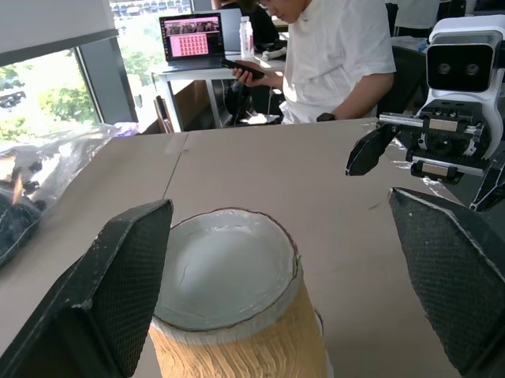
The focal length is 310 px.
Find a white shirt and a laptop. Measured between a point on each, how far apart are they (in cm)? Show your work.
White shirt: pixel (339, 38), depth ≈ 90.8 cm
Laptop: pixel (193, 43), depth ≈ 145.2 cm
Gap across the image ≈ 58.2 cm
Depth gap = 145.2 − 90.8 = 54.4 cm
Straight-line distance = √(gap across the image² + depth gap²) = √(58.2² + 54.4²) = 79.7 cm
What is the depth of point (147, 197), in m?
0.437
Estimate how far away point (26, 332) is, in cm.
5.4
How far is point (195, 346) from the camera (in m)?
0.097
